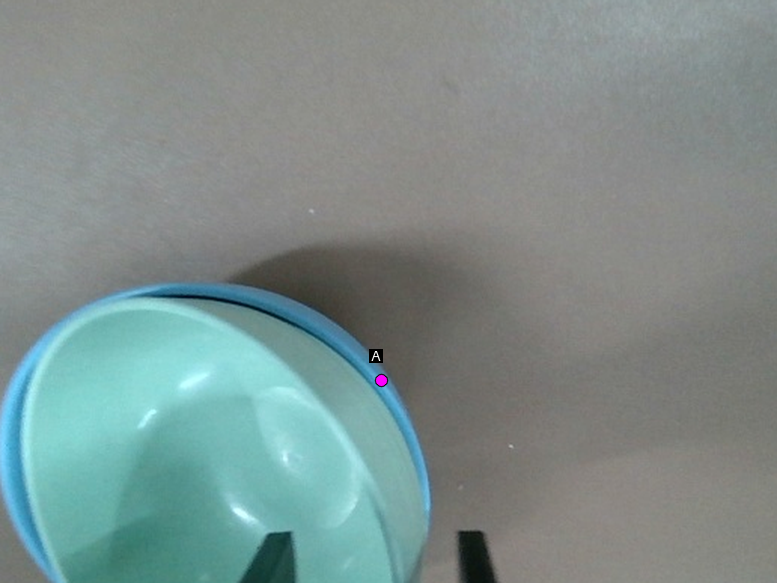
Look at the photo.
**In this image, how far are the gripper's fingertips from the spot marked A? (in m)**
0.051 m

